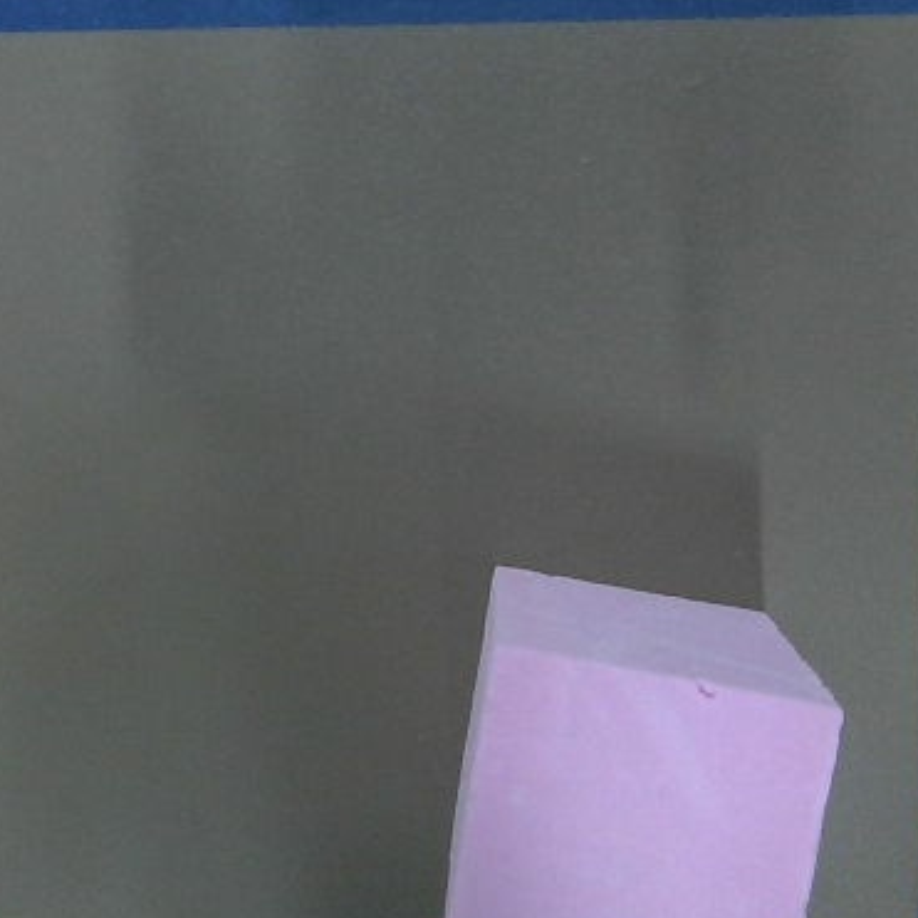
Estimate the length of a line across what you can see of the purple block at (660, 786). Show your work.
Actual size ~ 6.2 cm
Endpoints: (467, 755), (821, 813)
Size in pixels = sqrt((821 - 467)**2 + (813 - 755)**2) = 359 px
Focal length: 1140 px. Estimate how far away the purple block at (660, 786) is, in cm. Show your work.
Depth = focal length * actual size / size in pixels = 1140 * 6.2 / 359 = 19.7 cm
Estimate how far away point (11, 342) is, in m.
0.268
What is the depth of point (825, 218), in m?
0.253
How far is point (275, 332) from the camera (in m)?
0.264
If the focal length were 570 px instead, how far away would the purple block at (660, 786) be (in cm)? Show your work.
Depth = focal length * actual size / size in pixels = 570 * 6.2 / 359 = 9.8 cm
